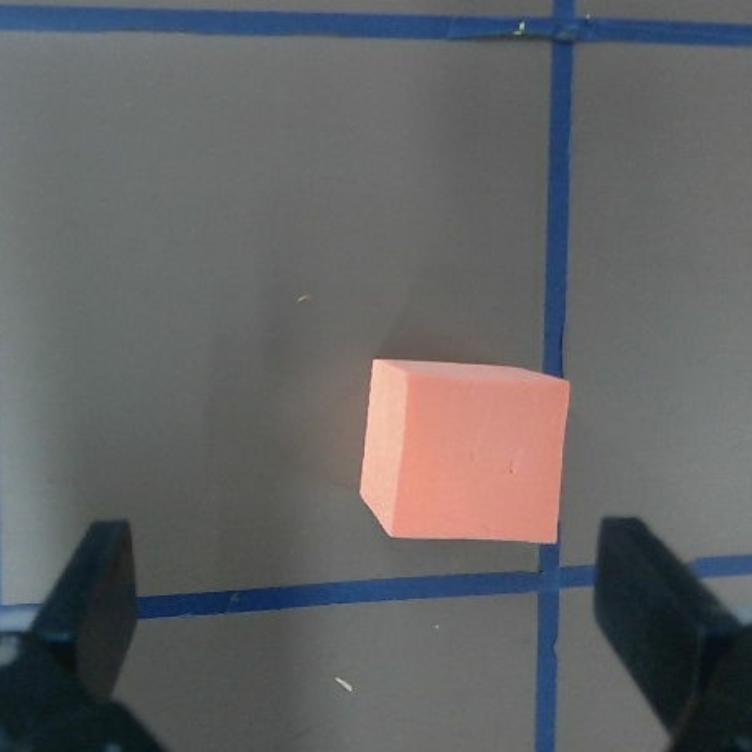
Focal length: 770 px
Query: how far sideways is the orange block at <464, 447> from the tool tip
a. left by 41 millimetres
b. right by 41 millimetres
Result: b. right by 41 millimetres
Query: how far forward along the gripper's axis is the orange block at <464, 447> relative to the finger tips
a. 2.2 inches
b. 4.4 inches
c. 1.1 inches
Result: b. 4.4 inches
